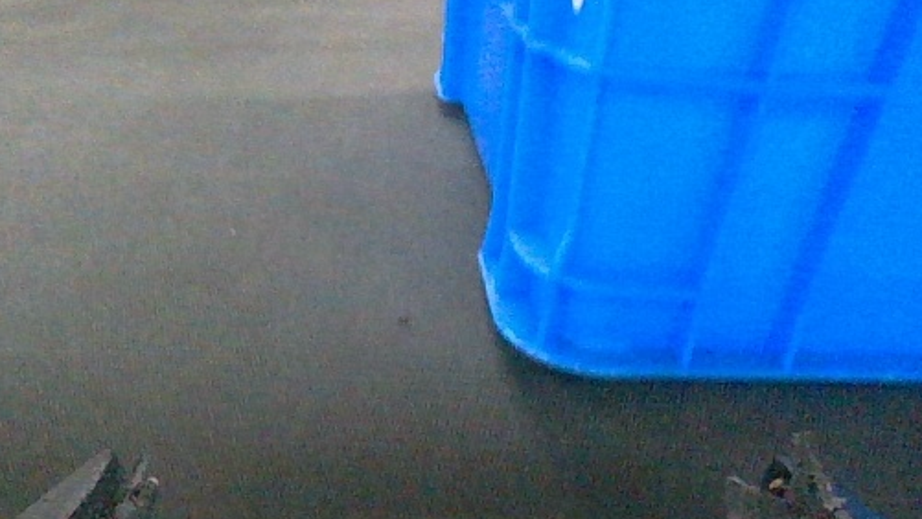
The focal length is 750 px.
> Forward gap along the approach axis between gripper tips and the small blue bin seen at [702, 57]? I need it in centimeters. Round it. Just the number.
11
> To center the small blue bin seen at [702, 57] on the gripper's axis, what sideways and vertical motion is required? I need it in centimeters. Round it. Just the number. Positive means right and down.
(+7, -3)
